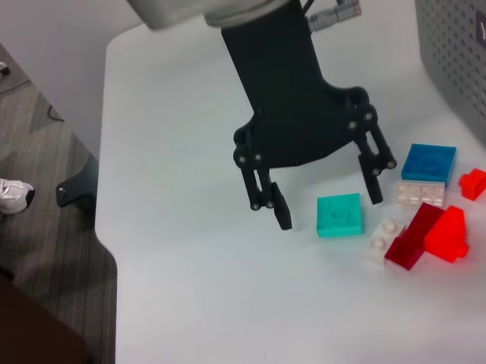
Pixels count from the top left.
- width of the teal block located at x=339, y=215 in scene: 3.3 centimetres
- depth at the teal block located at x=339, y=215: 33.6 centimetres
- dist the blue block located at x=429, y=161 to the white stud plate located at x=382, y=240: 7.2 centimetres
